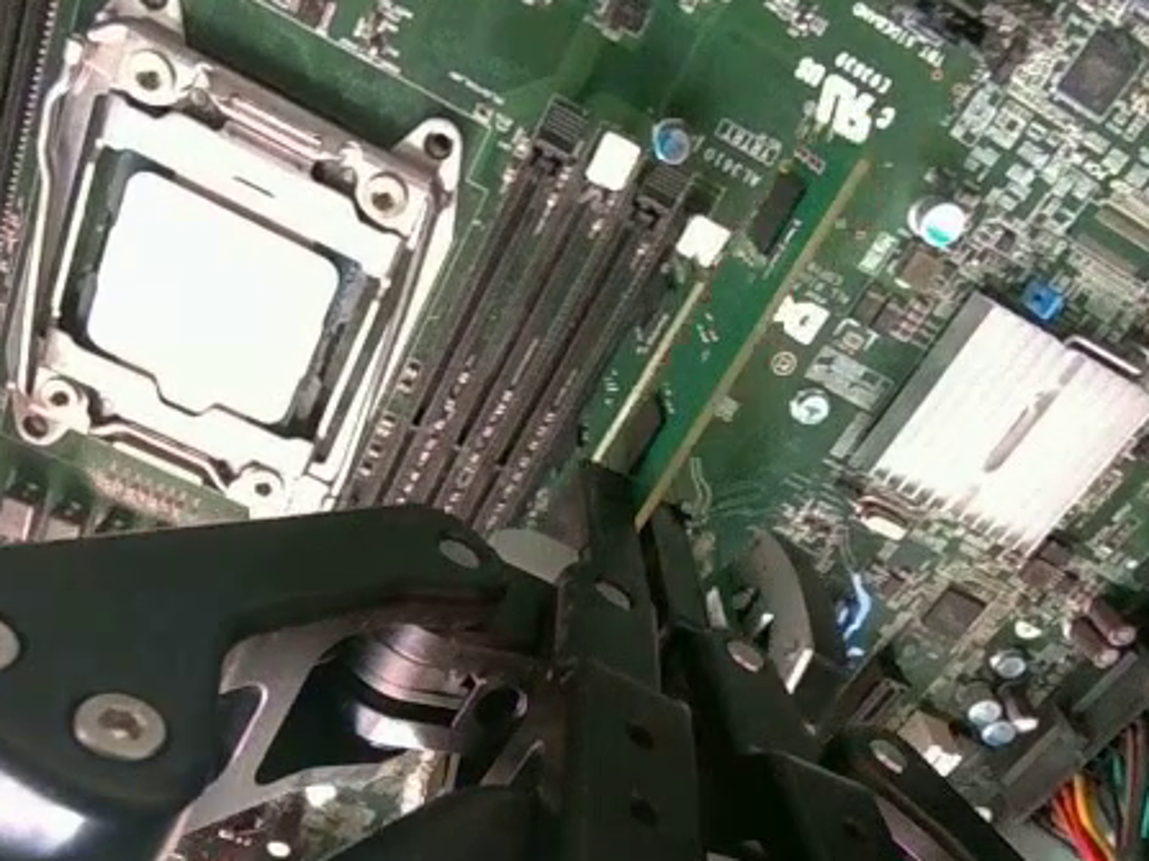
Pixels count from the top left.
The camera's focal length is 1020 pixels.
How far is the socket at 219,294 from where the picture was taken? About 20.3 centimetres from the camera.
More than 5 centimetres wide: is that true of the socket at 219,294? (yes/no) Yes.
